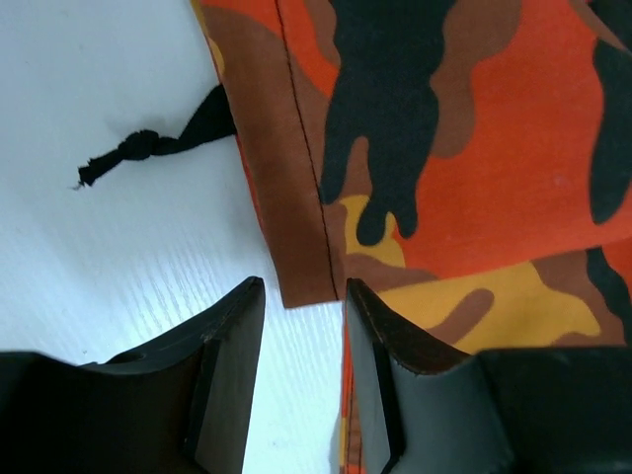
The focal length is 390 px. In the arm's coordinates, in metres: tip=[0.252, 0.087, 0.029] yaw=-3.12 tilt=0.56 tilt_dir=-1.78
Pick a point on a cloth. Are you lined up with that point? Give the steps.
Cloth: pixel (495, 148)
Going straight down, the gripper lands at: (299, 269)
Error right in the image ≈ 0.076 m
Error up in the image ≈ 0.048 m
Image right, in the arm's axes = (cos(yaw), sin(yaw)) = (cos(-3.12), sin(-3.12)) = (-1.000, -0.022)
Image up, in the arm's axes = (-sin(yaw), cos(yaw)) = (0.022, -1.000)
Move = error right * image right + error up * image up = 0.076 * (-1.000, -0.022) + 0.048 * (0.022, -1.000) = (-0.075, -0.050) m
New position = tip + move = (0.252, 0.087) + (-0.075, -0.050) = (0.177, 0.037) m
Length of the move = sqrt((-0.075)^2 + (-0.050)^2) = 0.090 m
Lined up (within 0.02 m)? 0.090 >= 0.02, so no
